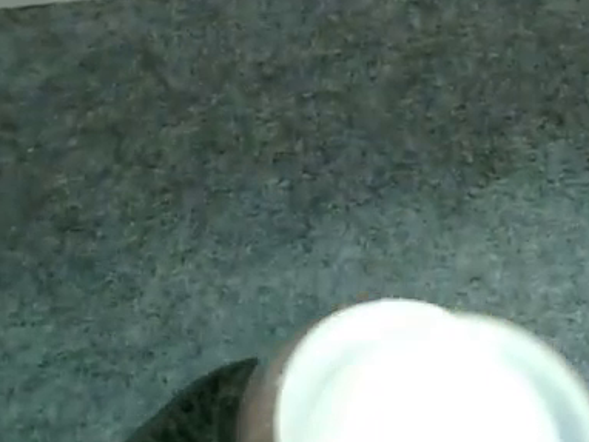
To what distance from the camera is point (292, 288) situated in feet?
0.66

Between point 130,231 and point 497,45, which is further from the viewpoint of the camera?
point 497,45

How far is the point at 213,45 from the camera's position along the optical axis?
0.25 metres

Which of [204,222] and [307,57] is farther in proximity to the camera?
[307,57]

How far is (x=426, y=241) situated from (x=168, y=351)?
0.264 ft

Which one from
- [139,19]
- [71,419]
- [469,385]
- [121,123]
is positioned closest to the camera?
[469,385]

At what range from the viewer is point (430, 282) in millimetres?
200

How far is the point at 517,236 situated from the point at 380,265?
0.04 m

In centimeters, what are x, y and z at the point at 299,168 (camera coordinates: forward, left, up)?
(22.2, -0.2, 1.7)

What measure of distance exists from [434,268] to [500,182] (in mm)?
38

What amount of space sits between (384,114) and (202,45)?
69 mm

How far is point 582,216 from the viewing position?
0.677 feet

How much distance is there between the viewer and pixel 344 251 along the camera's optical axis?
0.21 metres

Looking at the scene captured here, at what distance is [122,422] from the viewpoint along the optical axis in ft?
0.61

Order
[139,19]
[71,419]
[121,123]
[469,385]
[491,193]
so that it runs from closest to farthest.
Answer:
[469,385] < [71,419] < [491,193] < [121,123] < [139,19]

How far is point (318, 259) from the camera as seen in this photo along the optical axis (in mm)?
206

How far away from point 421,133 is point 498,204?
0.115 feet

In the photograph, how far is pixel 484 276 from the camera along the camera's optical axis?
199 mm

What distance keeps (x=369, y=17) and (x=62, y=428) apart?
165mm

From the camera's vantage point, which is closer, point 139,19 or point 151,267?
point 151,267

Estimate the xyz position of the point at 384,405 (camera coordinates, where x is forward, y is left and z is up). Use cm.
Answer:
(7.2, -0.9, -1.9)

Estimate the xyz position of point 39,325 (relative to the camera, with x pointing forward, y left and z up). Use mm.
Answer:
(203, 70, -29)

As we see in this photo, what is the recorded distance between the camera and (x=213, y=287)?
0.20 m
